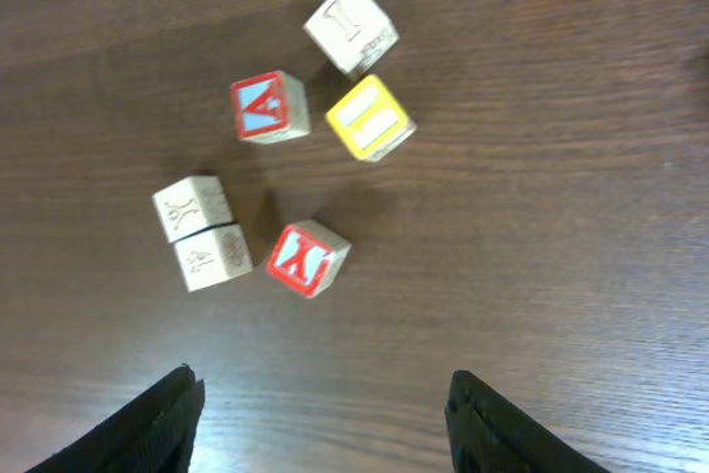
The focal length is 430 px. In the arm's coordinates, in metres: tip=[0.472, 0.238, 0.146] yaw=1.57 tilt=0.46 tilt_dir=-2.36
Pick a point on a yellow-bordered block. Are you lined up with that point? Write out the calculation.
Yellow-bordered block: at (372, 124)
Spot straight below the gripper: (412, 272)
Error right in the picture: about -0.017 m
Error up in the picture: about 0.076 m
Picture right, in the arm's axes = (cos(yaw), sin(yaw)) = (cos(1.57), sin(1.57)) = (0.001, 1.000)
Picture up, in the arm's axes = (-sin(yaw), cos(yaw)) = (-1.000, 0.001)
Move = error right * picture right + error up * picture up = -0.017 * (0.001, 1.000) + 0.076 * (-1.000, 0.001) = (-0.076, -0.017) m
Target = tip + move = (0.472, 0.238) + (-0.076, -0.017) = (0.396, 0.221) m
Length of the move = sqrt((-0.076)^2 + (-0.017)^2) = 0.078 m
Lined up (within 0.02 m)? 0.078 >= 0.02, so no
